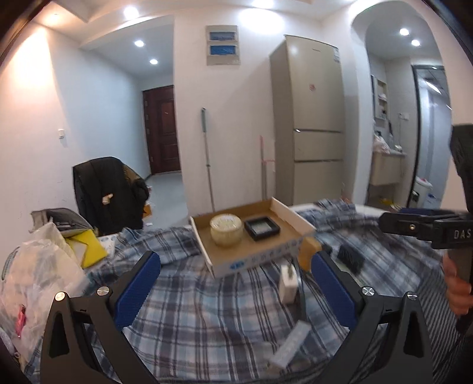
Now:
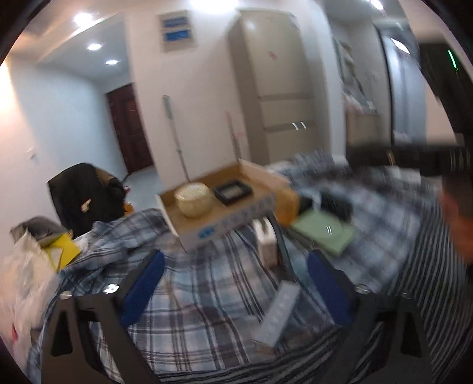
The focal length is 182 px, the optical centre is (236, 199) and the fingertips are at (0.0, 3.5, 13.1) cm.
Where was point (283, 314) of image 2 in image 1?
[295, 345]
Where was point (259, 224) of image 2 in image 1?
[285, 268]
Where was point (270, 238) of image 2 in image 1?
[294, 283]
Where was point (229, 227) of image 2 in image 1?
[256, 263]
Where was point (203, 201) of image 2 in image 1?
[235, 233]
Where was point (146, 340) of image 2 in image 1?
[170, 349]
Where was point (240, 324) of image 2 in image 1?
[256, 347]
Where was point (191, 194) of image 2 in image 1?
[225, 225]
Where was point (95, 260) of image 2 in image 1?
[125, 270]
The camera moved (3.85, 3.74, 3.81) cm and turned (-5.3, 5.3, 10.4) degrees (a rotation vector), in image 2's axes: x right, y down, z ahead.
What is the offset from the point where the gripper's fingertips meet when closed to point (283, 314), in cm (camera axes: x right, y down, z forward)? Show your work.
Match in image 1: (295, 345)
Lens distortion: too large to triangulate
Estimated depth ≈ 12.9 cm
Right of the camera ≈ 4.1 cm
Down from the camera ≈ 9.9 cm
Offset = (right, down, depth) - fingertips = (4.1, 9.9, 12.9) - (0.0, 3.5, 13.1) = (4.1, 6.4, -0.2) cm
Would closing now pinch that exact spot? no
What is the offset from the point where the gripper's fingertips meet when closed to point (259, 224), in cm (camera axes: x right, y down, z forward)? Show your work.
Match in image 1: (285, 268)
Lens distortion: too large to triangulate
Estimated depth ≈ 24.4 cm
Right of the camera = (x - centre x) * depth / focal length = (259 - 236) * 24.4 / 182 = 3.1 cm
Down from the camera = (y - centre y) * depth / focal length = (224 - 199) * 24.4 / 182 = 3.4 cm
Offset = (right, down, depth) - fingertips = (3.1, 3.4, 24.4) - (0.0, 3.5, 13.1) = (3.1, -0.1, 11.3) cm
Would closing now pinch that exact spot? no
